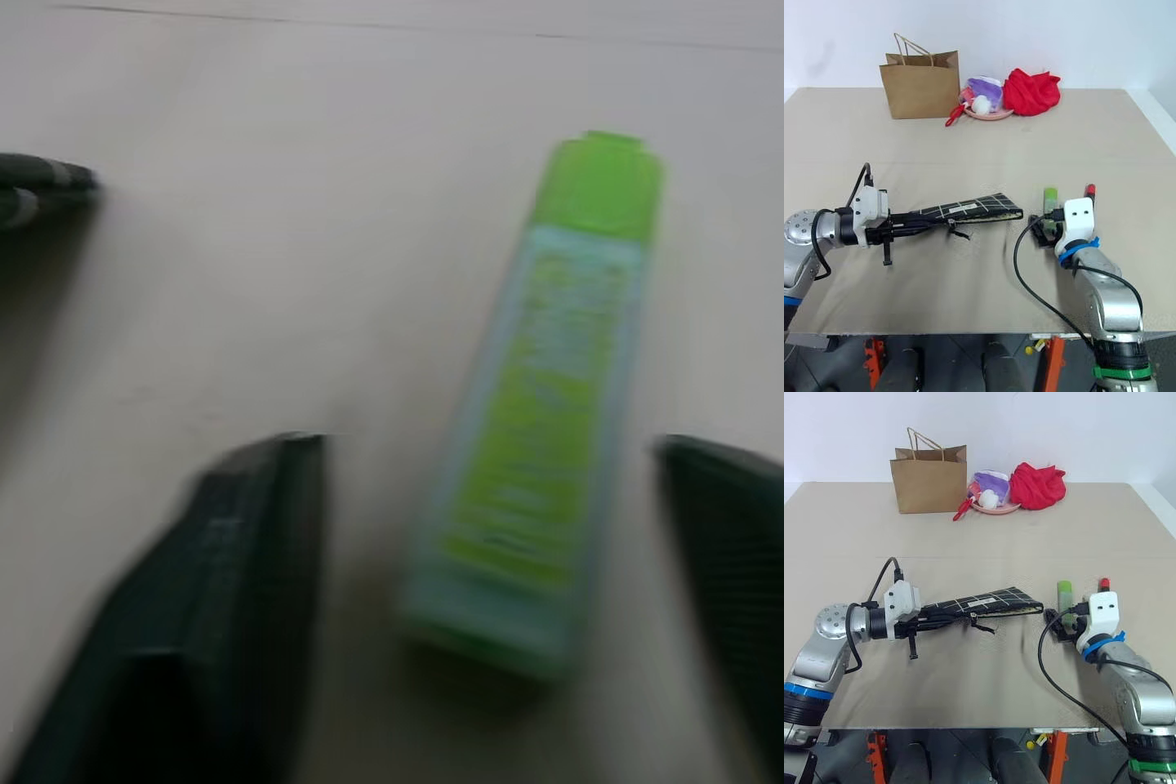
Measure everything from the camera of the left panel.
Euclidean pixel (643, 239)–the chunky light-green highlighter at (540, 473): 2.1 inches.
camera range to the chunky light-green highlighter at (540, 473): 3.4 inches.
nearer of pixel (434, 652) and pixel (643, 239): Pixel (434, 652).
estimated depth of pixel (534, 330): 4.0 inches.
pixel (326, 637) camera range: 3.5 inches.
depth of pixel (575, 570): 3.1 inches.
